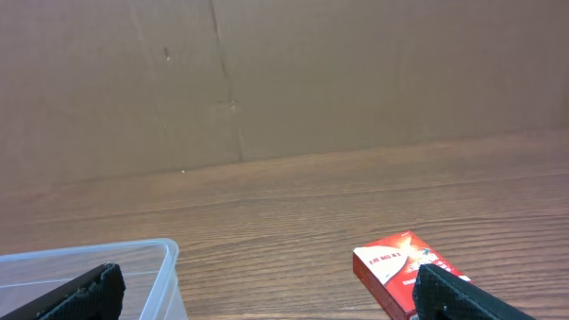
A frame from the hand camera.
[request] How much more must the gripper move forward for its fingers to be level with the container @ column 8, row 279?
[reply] That'd be 14.5 cm.
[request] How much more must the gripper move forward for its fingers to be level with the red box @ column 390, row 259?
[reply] That'd be 16.9 cm.
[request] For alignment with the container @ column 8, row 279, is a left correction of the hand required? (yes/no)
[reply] Yes.
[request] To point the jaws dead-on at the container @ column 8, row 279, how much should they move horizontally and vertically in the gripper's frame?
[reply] You'd move 24.5 cm left and 14.5 cm down.
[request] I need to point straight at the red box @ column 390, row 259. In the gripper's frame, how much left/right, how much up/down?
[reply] It's 12.5 cm right and 13.8 cm down.
